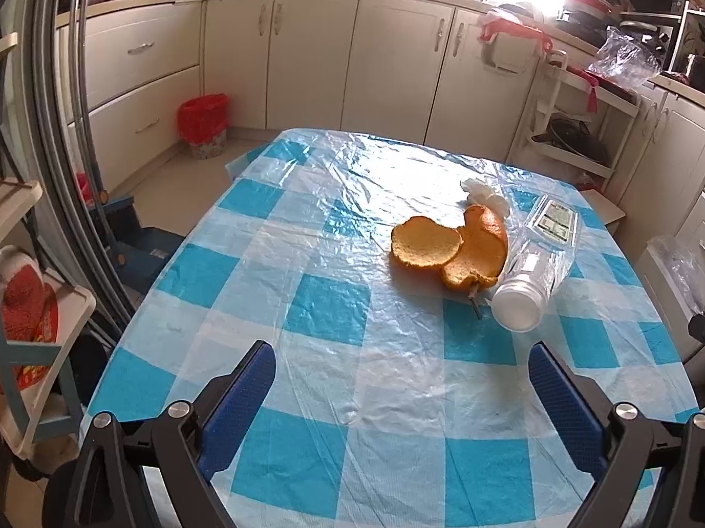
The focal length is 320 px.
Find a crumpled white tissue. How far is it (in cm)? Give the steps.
Pixel: (484, 193)
Edge pixels: (460, 184), (510, 209)
Apparent size = √((510 - 460)² + (209 - 184)²) = 56 px
Actual size ≈ 6.5 cm
Distance = focal length × actual size / apparent size = 320 × 6.5 / 56 = 37.1 cm
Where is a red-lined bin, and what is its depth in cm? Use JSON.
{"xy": [204, 123], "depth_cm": 102.8}
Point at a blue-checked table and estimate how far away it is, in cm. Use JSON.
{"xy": [320, 311], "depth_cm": 21.2}
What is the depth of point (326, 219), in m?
0.29
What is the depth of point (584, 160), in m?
0.97
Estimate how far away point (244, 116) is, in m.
1.22
